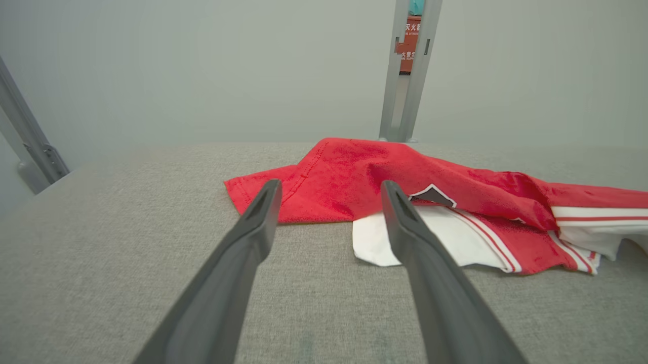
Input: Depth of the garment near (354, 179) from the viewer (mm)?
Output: Roughly 240 millimetres.
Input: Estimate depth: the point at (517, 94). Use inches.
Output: That's 25.7 inches.
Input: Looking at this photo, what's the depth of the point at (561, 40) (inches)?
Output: It's 22.8 inches away.
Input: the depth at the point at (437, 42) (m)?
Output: 0.583 metres, roughly.
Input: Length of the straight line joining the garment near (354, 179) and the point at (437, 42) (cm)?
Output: About 52.5 centimetres.
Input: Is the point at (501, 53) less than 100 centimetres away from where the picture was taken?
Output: Yes
